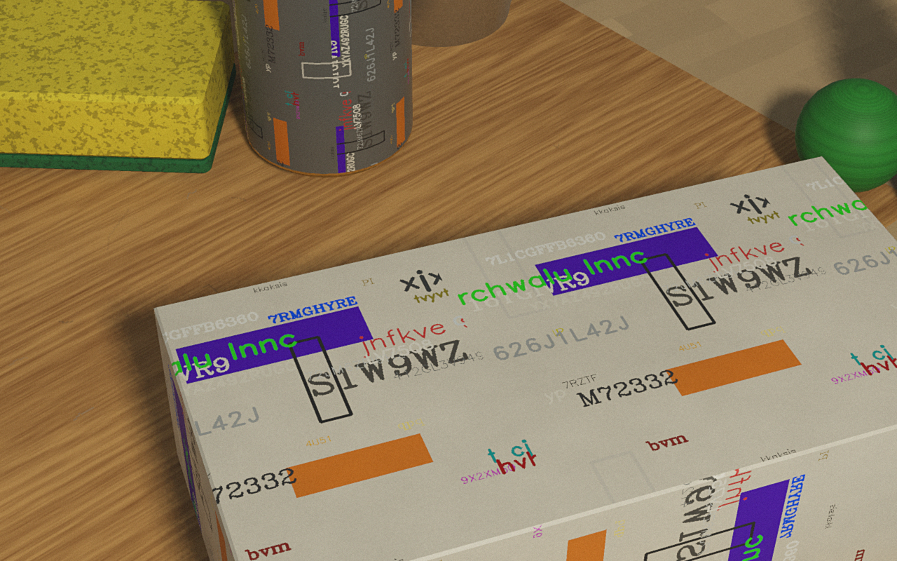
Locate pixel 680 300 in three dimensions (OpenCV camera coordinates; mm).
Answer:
(68, 6, 460)

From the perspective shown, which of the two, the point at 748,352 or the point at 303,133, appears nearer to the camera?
the point at 748,352

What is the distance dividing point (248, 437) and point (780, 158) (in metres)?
0.28

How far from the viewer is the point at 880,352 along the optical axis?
0.44 metres

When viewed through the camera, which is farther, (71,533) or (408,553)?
(71,533)

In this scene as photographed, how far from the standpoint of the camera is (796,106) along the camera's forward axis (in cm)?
64.5

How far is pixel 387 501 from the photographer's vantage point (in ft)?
1.32

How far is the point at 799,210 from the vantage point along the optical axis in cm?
49.2

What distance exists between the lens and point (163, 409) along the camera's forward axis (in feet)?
1.69

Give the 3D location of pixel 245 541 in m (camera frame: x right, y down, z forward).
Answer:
(-0.050, 0.065, 0.392)

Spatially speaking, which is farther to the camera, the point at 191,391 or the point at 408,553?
the point at 191,391

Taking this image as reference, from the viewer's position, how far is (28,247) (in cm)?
57.5

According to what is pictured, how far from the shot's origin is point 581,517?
1.312 ft

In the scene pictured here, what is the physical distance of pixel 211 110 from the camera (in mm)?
607

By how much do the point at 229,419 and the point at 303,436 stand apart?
2.1 centimetres

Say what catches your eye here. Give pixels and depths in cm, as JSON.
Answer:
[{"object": "ball", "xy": [851, 131], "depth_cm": 57.2}]

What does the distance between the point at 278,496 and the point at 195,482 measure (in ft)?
0.19

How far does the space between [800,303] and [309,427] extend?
5.83 inches
